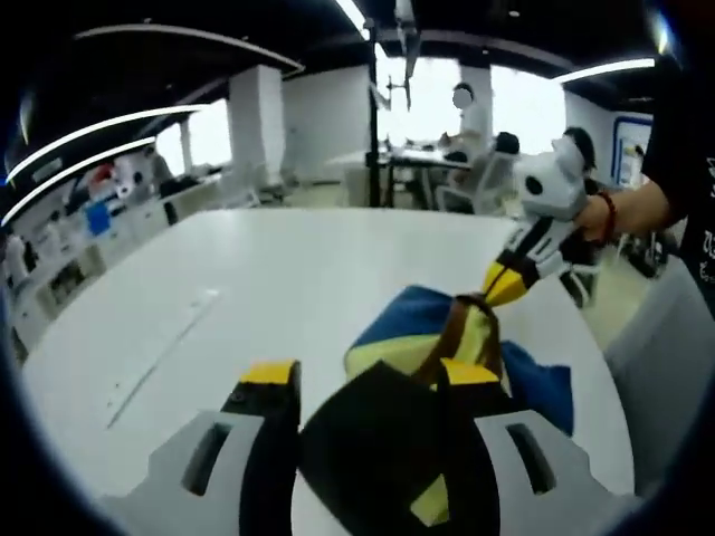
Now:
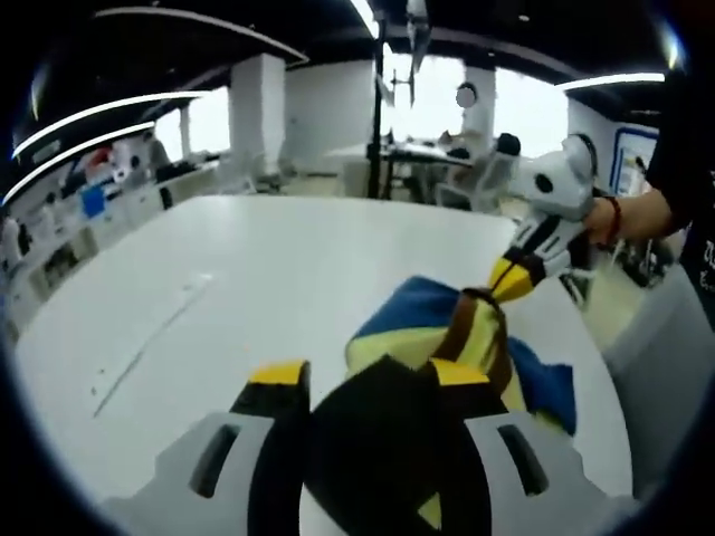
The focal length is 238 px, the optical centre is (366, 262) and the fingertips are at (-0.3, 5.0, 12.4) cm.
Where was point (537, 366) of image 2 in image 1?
[533, 368]
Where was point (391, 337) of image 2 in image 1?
[388, 345]
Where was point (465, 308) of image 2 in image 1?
[457, 315]
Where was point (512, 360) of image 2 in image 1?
[503, 364]
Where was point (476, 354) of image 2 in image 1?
[467, 360]
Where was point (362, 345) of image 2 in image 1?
[360, 353]
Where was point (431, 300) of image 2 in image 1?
[426, 308]
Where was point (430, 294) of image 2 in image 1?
[426, 302]
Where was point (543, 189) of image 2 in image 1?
[533, 191]
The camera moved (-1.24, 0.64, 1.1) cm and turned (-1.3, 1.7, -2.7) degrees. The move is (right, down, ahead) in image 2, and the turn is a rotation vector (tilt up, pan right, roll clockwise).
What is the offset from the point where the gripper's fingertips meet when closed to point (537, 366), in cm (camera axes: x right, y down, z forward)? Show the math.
Match in image 1: (533, 368)
Lens distortion: too large to triangulate
Estimated depth ≈ 15.3 cm
Right of the camera ≈ 15.1 cm
Down from the camera ≈ 9.2 cm
Offset = (right, down, depth) - fingertips = (15.1, 9.2, 15.3) - (-0.3, 5.0, 12.4) = (15.4, 4.2, 2.9) cm
Would the fingertips close on that exact spot? no
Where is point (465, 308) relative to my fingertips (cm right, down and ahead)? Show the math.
Match in image 1: (457, 315)
Lens distortion: too large to triangulate
Estimated depth ≈ 18.5 cm
Right of the camera ≈ 8.3 cm
Down from the camera ≈ 3.9 cm
Offset = (right, down, depth) - fingertips = (8.3, 3.9, 18.5) - (-0.3, 5.0, 12.4) = (8.6, -1.1, 6.1) cm
Would the fingertips close on that exact spot? no
